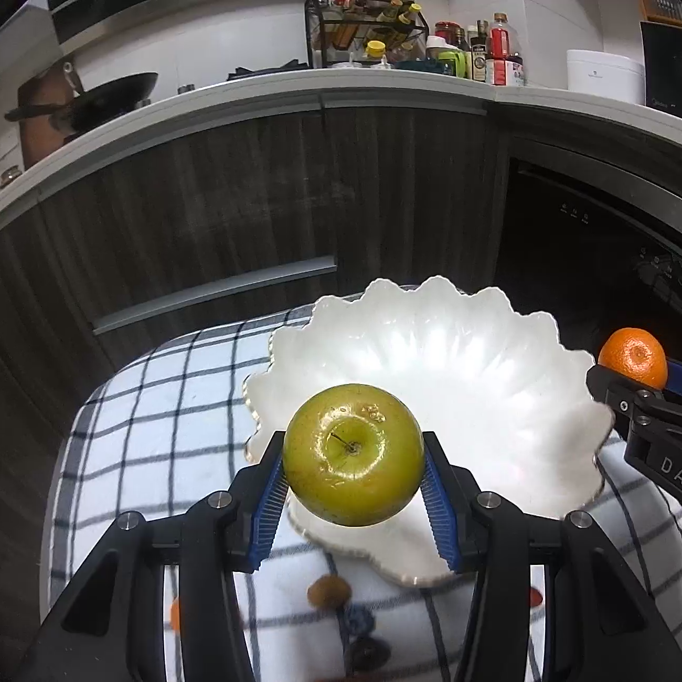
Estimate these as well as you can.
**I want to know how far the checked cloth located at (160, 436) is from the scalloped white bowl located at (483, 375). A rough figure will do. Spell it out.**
thirty-three centimetres

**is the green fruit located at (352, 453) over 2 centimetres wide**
yes

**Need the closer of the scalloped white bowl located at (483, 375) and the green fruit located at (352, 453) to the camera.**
the green fruit

